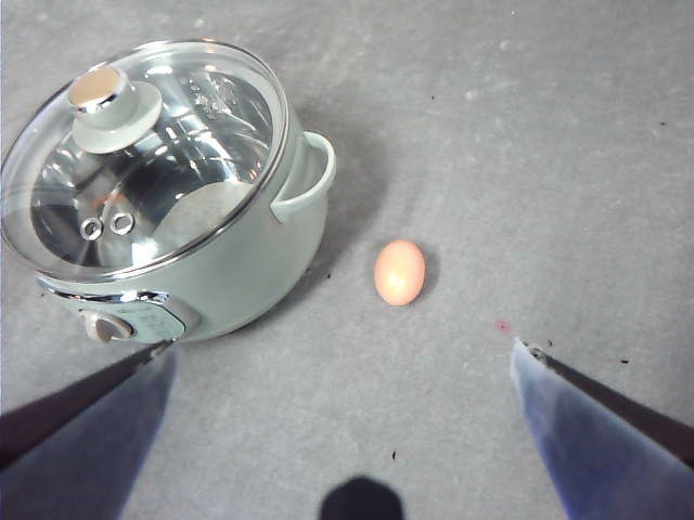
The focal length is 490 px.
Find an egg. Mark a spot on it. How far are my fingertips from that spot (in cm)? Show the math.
Where the fingertips would meet: at (359, 375), depth ≈ 12.3 cm
Egg: at (398, 271), depth ≈ 39.6 cm
Forward = object depth - fingertip depth = 39.6 - 12.3 = 27.3 cm
Right of the fingertips ≈ 3.4 cm
Down from the fingertips ≈ -1.9 cm
Total distance = √(forward² + right² + down²) = √(27.3² + 3.4² + (-1.9)²) = 27.6 cm
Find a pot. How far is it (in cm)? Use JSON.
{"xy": [167, 181], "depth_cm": 47.4}
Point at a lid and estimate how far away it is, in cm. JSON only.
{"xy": [148, 154], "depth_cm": 45.0}
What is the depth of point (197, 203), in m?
0.483
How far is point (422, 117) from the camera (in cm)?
51.8
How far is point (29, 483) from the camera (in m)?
0.070
